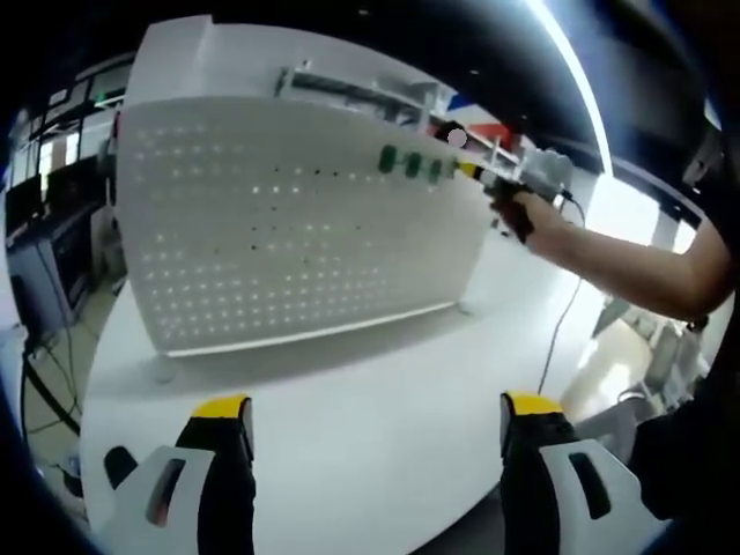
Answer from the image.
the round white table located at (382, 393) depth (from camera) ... 35.4 cm
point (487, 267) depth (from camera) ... 98.5 cm
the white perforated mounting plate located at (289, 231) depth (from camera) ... 31.2 cm
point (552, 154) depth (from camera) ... 23.6 cm
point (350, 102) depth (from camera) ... 226.0 cm
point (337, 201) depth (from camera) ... 32.6 cm
